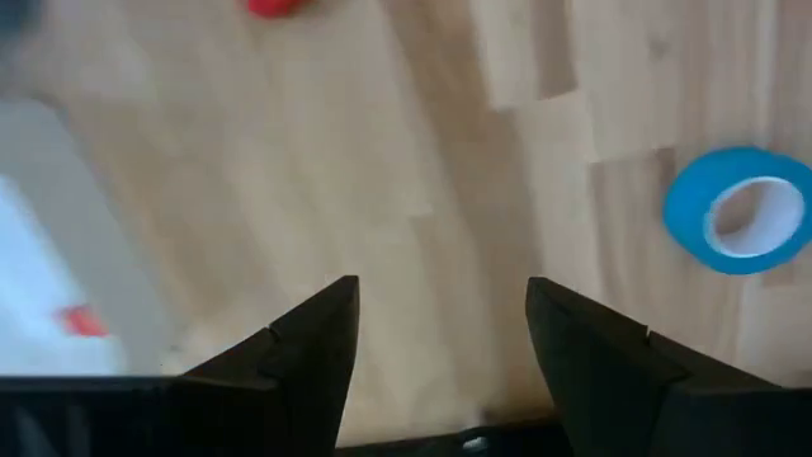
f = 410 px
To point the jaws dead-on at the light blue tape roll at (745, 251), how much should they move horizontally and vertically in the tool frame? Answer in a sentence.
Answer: The in-plane displacement from the gripper axis to the light blue tape roll at (745, 251) amounts to 164 millimetres right and 26 millimetres down.
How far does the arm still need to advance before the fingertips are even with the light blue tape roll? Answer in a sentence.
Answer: The forward offset of the light blue tape roll from the gripper's fingertips along the approach axis is 98 millimetres.
